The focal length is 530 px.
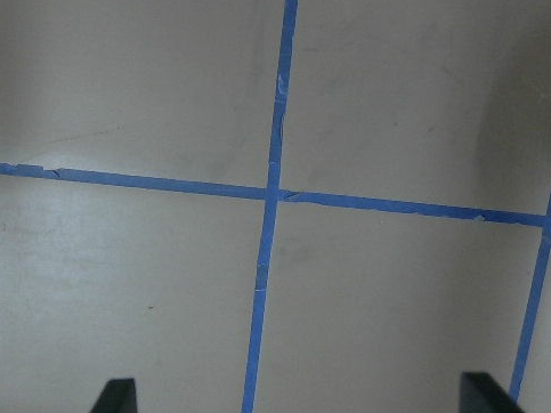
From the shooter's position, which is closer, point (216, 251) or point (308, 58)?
point (308, 58)

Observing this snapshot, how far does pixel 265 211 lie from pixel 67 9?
8.75 inches

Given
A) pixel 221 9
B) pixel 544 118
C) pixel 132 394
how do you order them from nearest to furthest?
pixel 132 394 < pixel 221 9 < pixel 544 118

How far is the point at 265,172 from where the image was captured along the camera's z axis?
43.5cm

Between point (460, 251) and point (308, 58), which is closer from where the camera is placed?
point (308, 58)

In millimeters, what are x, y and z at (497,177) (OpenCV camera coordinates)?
(183, -24, 443)

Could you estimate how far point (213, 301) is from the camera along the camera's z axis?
1.495 ft

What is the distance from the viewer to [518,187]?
1.462 ft

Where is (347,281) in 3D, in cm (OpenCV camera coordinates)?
(6.1, 6.4, 45.6)

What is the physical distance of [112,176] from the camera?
1.412ft

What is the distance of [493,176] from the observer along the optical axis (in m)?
0.443

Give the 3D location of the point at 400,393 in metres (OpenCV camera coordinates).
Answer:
(0.111, 0.166, 0.479)

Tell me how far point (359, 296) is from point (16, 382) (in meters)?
0.312

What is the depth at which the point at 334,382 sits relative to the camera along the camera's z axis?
1.558ft

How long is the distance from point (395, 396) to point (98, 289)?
0.277m

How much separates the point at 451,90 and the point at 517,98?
54 millimetres

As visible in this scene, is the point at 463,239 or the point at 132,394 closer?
the point at 132,394

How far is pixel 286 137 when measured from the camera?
43.0 centimetres

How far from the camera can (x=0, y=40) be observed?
1.331 feet

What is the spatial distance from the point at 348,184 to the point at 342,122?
5.1 cm

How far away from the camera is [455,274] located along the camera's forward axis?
45.9 cm

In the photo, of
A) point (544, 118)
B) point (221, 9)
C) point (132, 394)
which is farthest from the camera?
point (544, 118)

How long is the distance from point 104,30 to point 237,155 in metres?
0.143
